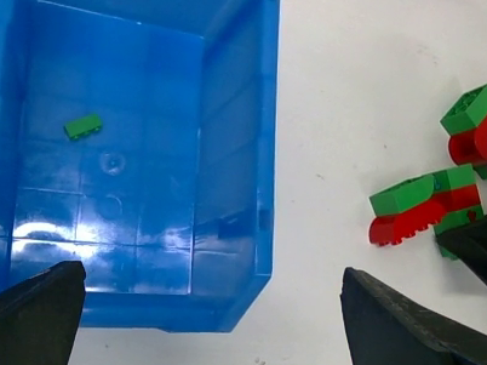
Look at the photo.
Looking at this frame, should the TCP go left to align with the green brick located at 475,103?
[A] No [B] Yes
A
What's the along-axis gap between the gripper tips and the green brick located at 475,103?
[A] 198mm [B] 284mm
B
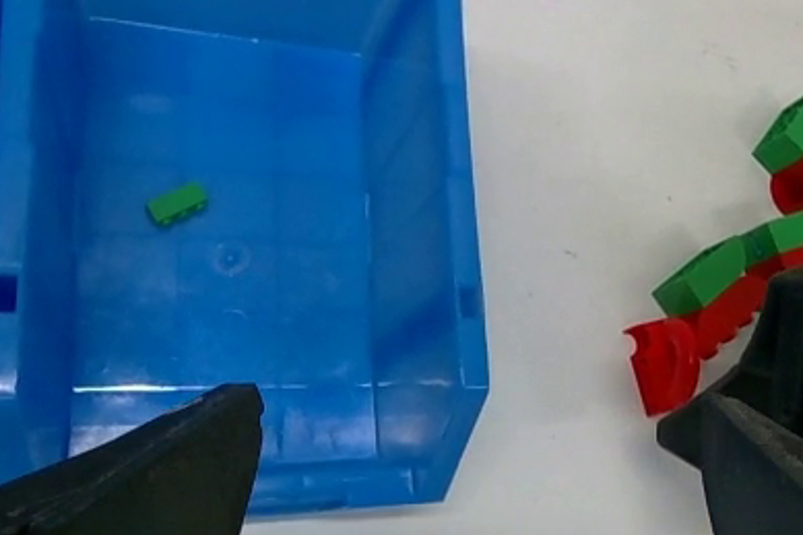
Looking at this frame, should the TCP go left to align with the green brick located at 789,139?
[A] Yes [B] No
B
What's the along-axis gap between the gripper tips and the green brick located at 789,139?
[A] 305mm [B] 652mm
A
